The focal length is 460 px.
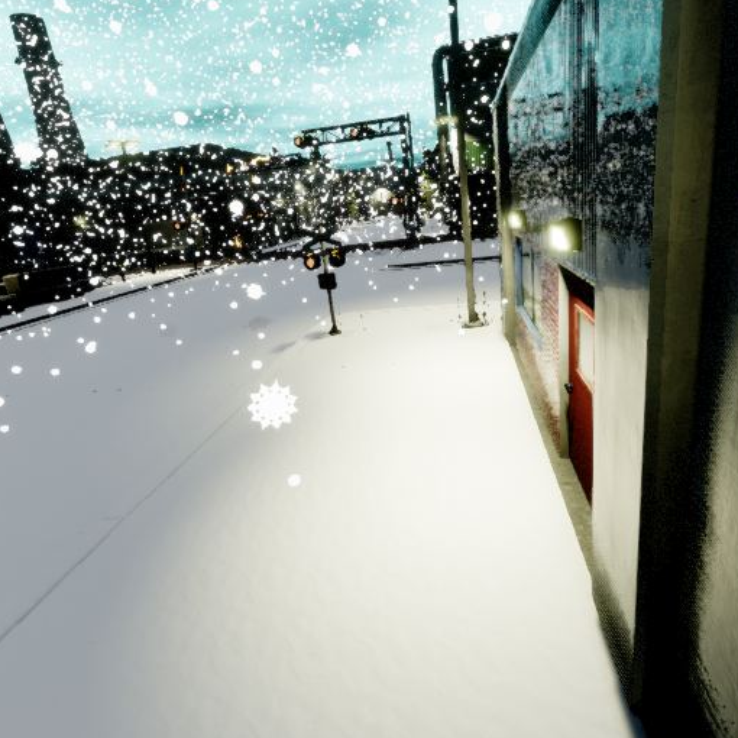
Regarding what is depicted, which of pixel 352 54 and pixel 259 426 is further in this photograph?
pixel 259 426

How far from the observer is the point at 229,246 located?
47.6 metres

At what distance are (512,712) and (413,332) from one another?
371 inches

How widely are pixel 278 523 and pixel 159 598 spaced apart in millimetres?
1275

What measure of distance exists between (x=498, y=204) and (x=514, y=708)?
900 centimetres

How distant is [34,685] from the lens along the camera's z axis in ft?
12.5

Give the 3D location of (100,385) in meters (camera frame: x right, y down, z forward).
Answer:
(-6.60, 0.36, 11.78)

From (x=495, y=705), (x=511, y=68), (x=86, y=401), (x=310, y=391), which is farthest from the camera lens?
(x=86, y=401)

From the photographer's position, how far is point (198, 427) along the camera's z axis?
8.43 m

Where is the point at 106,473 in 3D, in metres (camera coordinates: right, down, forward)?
(-4.02, 1.58, 7.43)

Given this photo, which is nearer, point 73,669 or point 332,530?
point 73,669

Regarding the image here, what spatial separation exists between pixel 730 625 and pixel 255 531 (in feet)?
13.8

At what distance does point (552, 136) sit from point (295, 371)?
6.87 meters

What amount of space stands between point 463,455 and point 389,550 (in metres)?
1.88

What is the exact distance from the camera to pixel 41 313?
23437 mm

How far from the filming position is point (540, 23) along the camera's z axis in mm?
4512

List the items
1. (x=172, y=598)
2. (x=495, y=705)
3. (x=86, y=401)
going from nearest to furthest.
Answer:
1. (x=495, y=705)
2. (x=172, y=598)
3. (x=86, y=401)

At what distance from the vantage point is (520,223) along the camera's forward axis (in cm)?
735

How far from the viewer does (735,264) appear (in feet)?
5.75

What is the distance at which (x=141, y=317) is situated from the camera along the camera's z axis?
20.4 metres

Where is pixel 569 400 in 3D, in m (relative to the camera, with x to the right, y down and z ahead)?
(2.46, 0.36, 5.61)

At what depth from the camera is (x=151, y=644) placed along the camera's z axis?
4.00 meters
